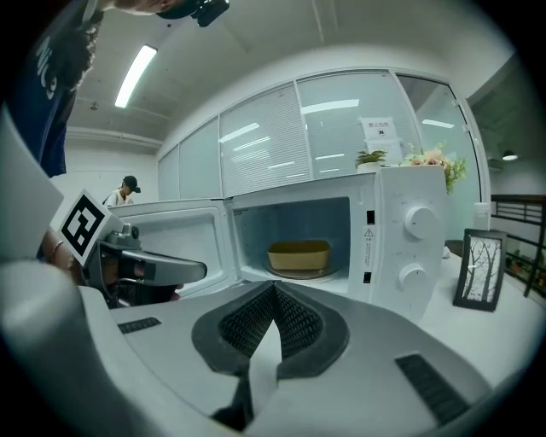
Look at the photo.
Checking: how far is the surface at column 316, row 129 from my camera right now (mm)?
1049 mm

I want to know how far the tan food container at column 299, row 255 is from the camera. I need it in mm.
302 mm

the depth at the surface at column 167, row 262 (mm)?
109 mm

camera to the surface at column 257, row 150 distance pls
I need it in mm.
1303 mm

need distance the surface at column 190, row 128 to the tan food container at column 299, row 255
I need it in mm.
2626 mm

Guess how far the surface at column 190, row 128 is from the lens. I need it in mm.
1722 mm

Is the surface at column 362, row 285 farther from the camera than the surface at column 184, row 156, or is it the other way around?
the surface at column 184, row 156

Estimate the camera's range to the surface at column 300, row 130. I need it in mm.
1104 mm

